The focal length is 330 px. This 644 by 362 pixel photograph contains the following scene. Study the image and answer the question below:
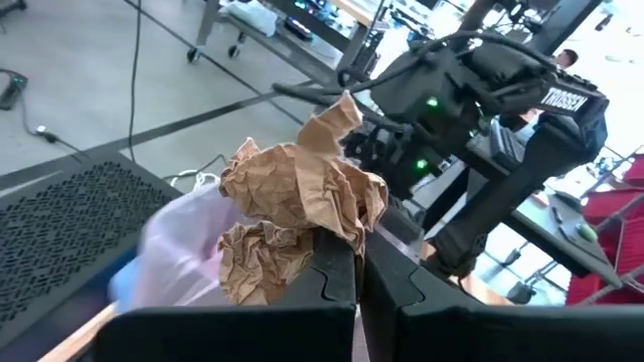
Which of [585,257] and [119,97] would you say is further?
[119,97]

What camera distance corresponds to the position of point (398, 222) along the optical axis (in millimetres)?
315

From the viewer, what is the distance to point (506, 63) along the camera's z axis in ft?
1.014

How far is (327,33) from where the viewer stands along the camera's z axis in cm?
260.3

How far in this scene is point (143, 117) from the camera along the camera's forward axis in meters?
1.907

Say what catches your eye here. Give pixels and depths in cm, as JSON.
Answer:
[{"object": "brown paper wad", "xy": [303, 196], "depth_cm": 9.9}]

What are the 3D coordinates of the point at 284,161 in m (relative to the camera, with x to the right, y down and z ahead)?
(-0.013, -0.007, 0.107)

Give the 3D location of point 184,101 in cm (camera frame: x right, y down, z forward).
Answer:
(-96.4, -57.3, 223.4)

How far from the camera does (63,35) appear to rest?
213.0cm

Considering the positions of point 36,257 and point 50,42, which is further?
point 50,42

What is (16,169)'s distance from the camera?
4.273ft

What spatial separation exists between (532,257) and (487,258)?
0.388 meters

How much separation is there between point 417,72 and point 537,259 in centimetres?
281.5

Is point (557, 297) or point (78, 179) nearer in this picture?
point (78, 179)

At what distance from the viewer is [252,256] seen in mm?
116

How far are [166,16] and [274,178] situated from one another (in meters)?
3.646

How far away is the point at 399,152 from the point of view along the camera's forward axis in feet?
1.142

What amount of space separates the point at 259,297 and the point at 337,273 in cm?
5.1
